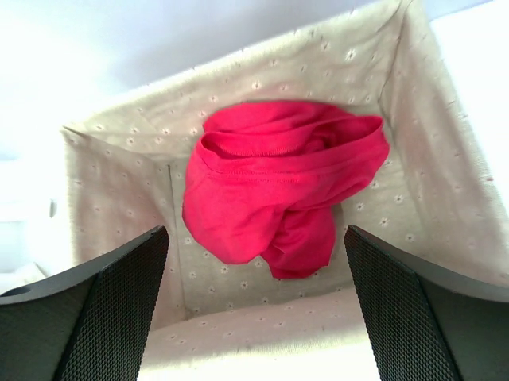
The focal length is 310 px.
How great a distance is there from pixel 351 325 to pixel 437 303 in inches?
6.56

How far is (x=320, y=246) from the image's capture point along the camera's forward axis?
0.358m

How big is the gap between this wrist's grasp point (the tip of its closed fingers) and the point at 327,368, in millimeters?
126

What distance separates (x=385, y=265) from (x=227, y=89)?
0.254 metres

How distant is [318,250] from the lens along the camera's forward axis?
358 mm

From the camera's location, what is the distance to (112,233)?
331mm

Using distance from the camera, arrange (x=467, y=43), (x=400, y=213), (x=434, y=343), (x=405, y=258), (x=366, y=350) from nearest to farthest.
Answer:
(x=434, y=343), (x=405, y=258), (x=366, y=350), (x=400, y=213), (x=467, y=43)

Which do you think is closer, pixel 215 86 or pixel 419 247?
pixel 215 86

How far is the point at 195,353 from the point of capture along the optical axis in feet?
0.809

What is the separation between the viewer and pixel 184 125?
1.165ft

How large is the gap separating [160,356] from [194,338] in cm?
3.1

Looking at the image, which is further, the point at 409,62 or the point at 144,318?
the point at 409,62

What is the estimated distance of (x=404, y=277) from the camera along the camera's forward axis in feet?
0.297

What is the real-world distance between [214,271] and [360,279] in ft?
1.040

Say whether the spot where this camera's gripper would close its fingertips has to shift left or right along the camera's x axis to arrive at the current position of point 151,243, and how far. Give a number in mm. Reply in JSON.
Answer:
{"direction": "left", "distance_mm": 42}

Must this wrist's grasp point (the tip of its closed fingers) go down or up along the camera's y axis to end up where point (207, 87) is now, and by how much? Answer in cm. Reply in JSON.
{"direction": "up", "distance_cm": 12.2}

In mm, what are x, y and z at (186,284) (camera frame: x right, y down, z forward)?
(-98, 125, 427)

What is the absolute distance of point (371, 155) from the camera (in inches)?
14.58

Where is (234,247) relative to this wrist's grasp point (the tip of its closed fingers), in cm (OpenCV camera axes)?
(-2.5, 4.4, 21.4)

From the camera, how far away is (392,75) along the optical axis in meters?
0.317

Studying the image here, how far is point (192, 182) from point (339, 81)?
0.203 meters

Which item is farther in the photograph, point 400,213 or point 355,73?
point 400,213

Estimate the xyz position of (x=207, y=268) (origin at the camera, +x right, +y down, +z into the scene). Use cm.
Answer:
(-6.9, 10.2, 42.5)

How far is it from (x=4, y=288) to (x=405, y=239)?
0.584 m

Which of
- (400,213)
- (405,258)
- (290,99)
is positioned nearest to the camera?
(405,258)

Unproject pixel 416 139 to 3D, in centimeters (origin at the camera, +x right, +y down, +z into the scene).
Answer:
(15.8, -5.4, 30.5)

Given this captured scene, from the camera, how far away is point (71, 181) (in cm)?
30.3
